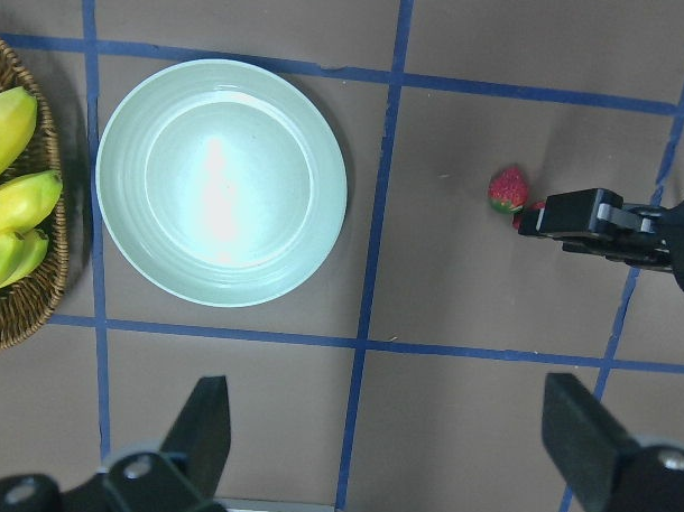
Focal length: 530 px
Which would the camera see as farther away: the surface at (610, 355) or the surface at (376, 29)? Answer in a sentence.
Of the surface at (610, 355) and the surface at (376, 29), the camera is farther from the surface at (610, 355).
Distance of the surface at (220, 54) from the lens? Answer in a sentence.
From where the picture was taken, the surface at (220, 54) is about 41 cm away.
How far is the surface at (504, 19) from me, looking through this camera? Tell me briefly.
The surface at (504, 19) is at a depth of 40 cm.
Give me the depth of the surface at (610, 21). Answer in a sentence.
Relative to the camera, the surface at (610, 21) sits at a depth of 41 cm.
